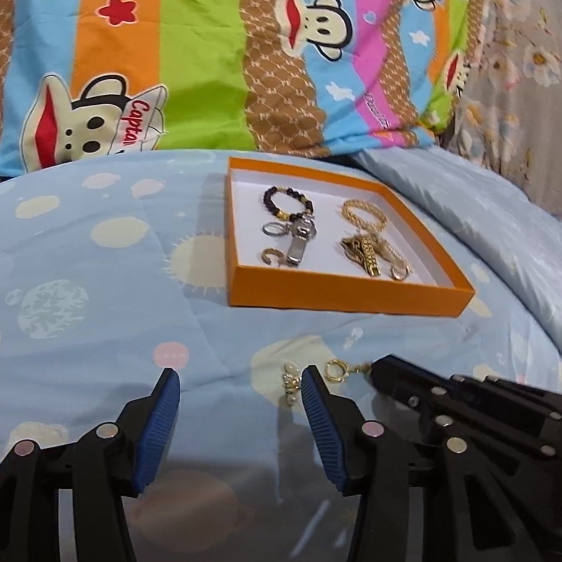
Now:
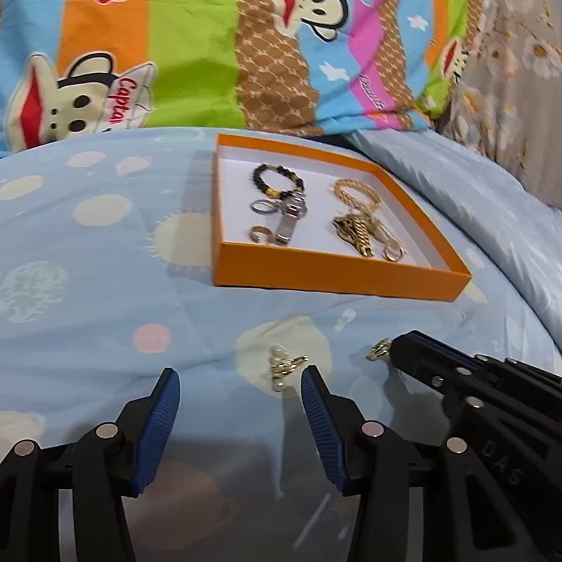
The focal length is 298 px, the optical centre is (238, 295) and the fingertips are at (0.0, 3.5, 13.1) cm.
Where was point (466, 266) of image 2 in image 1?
[469, 282]
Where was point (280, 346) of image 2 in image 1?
[292, 363]
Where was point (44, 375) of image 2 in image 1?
[67, 389]
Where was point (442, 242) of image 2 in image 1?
[447, 259]
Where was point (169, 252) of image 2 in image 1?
[186, 273]
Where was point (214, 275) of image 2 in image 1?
[229, 296]
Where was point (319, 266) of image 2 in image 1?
[328, 287]
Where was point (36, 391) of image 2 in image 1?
[59, 404]
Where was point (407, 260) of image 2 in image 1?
[412, 278]
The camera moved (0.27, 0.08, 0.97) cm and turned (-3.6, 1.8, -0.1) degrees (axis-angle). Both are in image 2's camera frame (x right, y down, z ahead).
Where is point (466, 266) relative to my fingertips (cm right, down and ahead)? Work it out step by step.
Same point in image 1: (469, 282)
Lens distortion: too large to triangulate
Depth ~ 19.2 cm
Right of the camera ~ 18.8 cm
Down from the camera ~ -2.4 cm
From the fingertips = (right, down, depth) - fingertips = (18.8, -2.4, 19.2) - (0.0, 3.5, 13.1) = (18.8, -5.9, 6.1) cm
Between the fingers? no
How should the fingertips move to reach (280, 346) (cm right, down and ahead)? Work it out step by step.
Same point in image 1: (292, 363)
Lens distortion: small
Corrected for the turn = (292, 363) rotated by (3.6, -1.8, 0.1) degrees = (282, 343)
Disparity in y = 343 - 346 = -3 px, too small to triangulate
Depth ~ 15.3 cm
Right of the camera = (x - centre x) * depth / focal length = (280 - 238) * 15.3 / 298 = 2.2 cm
Down from the camera = (y - centre y) * depth / focal length = (346 - 295) * 15.3 / 298 = 2.6 cm
From the fingertips = (right, down, depth) - fingertips = (2.2, 2.6, 15.3) - (0.0, 3.5, 13.1) = (2.2, -0.9, 2.2) cm
Between the fingers? no
